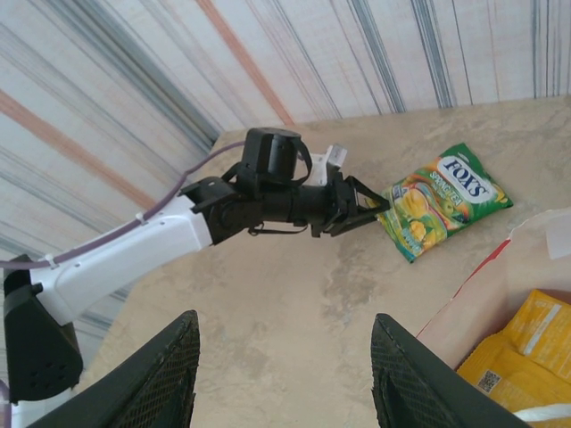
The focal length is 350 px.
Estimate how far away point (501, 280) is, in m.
0.26
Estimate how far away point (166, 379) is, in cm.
7.5
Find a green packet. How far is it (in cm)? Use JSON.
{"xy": [449, 193], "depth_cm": 48.9}
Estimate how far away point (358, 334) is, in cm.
48.0
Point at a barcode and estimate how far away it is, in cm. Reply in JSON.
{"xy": [491, 379], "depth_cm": 25.8}
